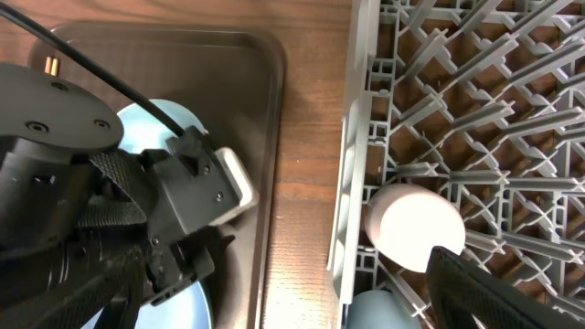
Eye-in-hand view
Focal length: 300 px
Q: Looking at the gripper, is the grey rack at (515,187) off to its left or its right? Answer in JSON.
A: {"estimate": "right"}
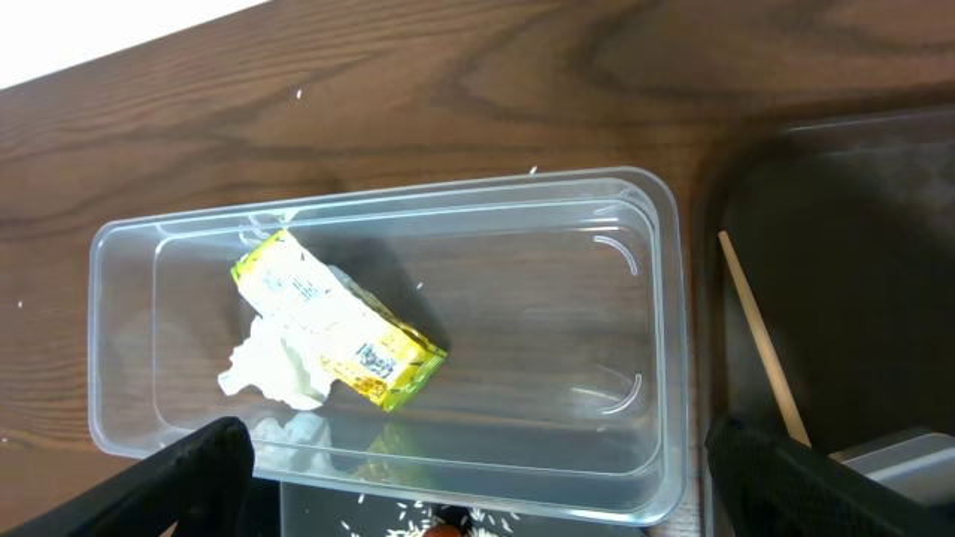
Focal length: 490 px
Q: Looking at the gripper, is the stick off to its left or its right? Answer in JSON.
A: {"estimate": "right"}
